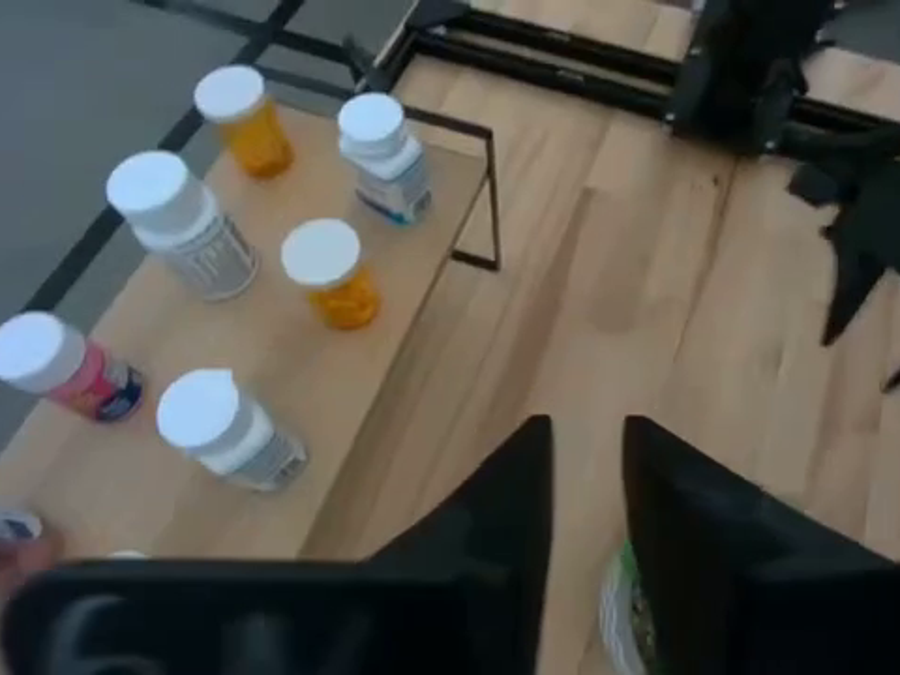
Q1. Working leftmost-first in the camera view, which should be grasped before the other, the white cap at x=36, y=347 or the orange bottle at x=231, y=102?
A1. The white cap

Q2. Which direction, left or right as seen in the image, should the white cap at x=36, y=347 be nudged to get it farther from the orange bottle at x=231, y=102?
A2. Left

